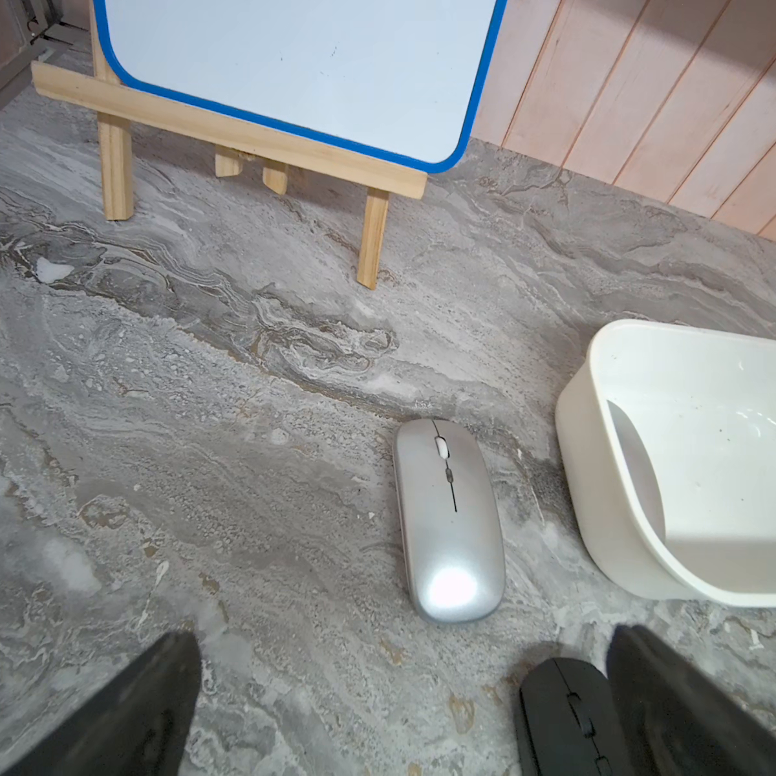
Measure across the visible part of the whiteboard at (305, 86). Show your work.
Physical size ≈ 20.1 cm
Endpoints: (129, 86), (482, 86)
Size in the image = 482 − 129 = 353 px
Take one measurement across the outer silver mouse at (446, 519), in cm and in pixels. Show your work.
Physical size ≈ 5.4 cm
Endpoints: (402, 525), (497, 513)
Size in the image = √((497 − 402)² + (525 − 513)²) = 96 px
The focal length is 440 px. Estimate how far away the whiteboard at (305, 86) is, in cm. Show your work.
Depth = focal length × physical size ÷ size in the image = 440 × 20.1 ÷ 353 = 25.1 cm
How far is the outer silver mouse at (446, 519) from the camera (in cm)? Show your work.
Depth = focal length × physical size ÷ size in the image = 440 × 5.4 ÷ 96 = 24.8 cm
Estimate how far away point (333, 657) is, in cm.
21.0
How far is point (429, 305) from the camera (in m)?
0.34
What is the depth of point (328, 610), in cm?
21.9
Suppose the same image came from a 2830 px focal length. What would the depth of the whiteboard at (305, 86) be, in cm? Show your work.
Depth = focal length × physical size ÷ size in the image = 2830 × 20.1 ÷ 353 = 161.1 cm
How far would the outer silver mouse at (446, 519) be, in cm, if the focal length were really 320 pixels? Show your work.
Depth = focal length × physical size ÷ size in the image = 320 × 5.4 ÷ 96 = 18.0 cm
